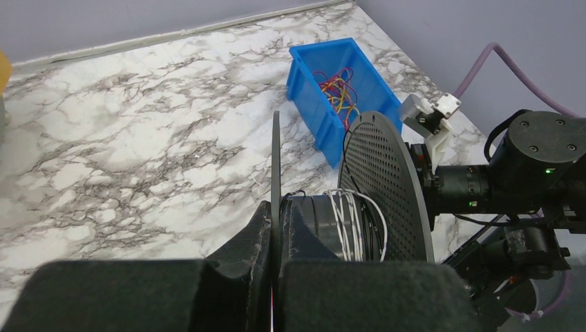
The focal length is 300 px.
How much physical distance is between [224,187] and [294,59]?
0.903ft

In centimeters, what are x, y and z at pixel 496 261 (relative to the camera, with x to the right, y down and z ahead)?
(35.9, 16.5, 53.0)

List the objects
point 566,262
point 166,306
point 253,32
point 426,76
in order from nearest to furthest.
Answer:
point 166,306 → point 566,262 → point 253,32 → point 426,76

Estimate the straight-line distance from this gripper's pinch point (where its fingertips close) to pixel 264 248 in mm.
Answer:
62

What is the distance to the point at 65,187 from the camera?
1.567 feet

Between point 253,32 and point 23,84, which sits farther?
point 253,32

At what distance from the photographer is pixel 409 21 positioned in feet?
2.747

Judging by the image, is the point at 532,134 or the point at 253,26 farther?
the point at 253,26

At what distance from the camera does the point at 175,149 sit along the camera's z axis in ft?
1.810

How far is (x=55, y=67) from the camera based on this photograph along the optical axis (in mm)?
582

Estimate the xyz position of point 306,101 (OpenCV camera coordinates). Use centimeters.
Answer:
(2.2, -13.8, 60.7)

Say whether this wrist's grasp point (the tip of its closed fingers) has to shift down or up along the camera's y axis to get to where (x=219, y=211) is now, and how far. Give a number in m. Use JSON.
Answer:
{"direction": "down", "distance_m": 0.054}

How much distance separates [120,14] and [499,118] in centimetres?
90.1

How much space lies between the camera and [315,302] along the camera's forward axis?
0.031 meters

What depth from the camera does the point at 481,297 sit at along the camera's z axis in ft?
1.732

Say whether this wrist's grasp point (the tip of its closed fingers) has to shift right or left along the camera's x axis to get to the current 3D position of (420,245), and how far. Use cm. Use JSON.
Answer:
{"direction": "right", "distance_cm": 6.1}

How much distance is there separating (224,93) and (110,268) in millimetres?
643

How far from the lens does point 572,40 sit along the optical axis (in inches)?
22.79

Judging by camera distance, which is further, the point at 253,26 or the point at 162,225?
the point at 253,26

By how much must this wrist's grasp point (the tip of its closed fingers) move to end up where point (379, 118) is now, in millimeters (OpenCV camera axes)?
(57, -49, 29)

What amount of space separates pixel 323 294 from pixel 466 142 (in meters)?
0.806

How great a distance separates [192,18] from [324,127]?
0.434m

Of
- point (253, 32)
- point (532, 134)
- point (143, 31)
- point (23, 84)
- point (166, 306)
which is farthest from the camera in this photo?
point (253, 32)

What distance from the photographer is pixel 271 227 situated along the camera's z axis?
105 mm

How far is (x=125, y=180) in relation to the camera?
19.83 inches

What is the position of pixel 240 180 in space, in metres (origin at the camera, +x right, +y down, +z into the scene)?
(-0.101, 0.020, 0.549)

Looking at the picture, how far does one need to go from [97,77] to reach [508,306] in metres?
0.897
